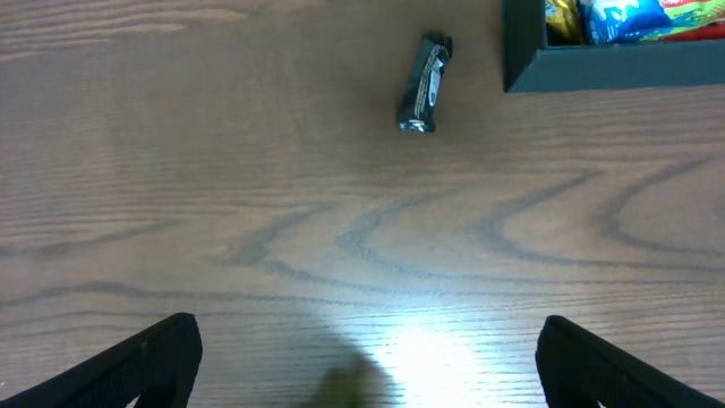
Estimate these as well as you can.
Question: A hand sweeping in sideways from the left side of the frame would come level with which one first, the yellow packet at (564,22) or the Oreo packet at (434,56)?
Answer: The Oreo packet

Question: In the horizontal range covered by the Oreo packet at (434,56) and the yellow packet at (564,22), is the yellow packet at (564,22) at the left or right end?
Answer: Right

